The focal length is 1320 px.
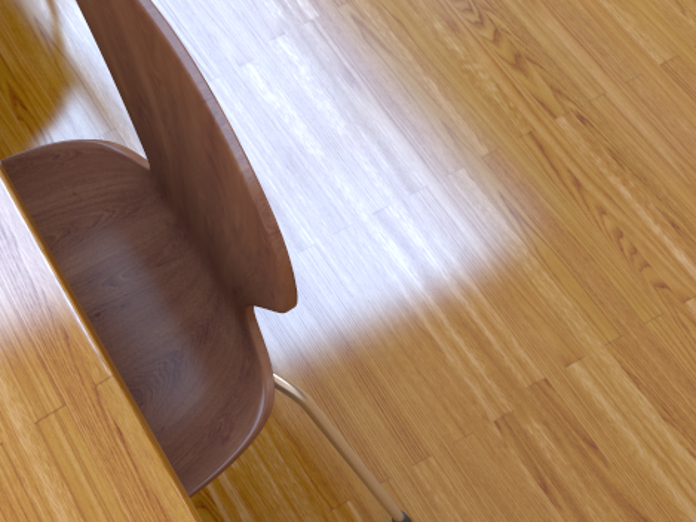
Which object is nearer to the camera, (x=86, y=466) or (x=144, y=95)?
(x=86, y=466)

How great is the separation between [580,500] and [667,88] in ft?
1.77

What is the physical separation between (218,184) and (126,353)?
266mm

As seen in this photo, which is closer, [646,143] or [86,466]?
[86,466]

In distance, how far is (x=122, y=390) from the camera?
91 cm

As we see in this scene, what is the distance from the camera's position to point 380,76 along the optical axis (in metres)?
1.71

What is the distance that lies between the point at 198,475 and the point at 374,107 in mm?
723

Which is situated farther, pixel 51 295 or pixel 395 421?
pixel 395 421

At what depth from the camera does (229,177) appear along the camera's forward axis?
91 centimetres

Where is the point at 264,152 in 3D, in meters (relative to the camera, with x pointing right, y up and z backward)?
(-0.11, 0.14, -1.68)

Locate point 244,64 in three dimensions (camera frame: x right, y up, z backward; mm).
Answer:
(-139, 263, -1745)

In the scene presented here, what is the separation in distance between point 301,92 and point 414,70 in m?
0.15

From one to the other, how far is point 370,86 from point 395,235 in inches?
8.6

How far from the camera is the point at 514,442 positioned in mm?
1484

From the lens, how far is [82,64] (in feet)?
5.83

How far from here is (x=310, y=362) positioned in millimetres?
1554

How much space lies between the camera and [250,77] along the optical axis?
173 cm

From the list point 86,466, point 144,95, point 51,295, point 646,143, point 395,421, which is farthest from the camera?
point 646,143

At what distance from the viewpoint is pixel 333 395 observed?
5.03 feet

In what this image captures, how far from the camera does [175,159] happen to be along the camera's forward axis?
1.09 m

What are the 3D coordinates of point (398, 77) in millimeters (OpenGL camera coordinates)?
(66, 239, -1706)

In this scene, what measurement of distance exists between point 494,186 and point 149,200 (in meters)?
0.54

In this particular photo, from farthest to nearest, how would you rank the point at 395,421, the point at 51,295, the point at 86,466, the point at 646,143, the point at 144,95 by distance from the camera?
the point at 646,143, the point at 395,421, the point at 144,95, the point at 51,295, the point at 86,466
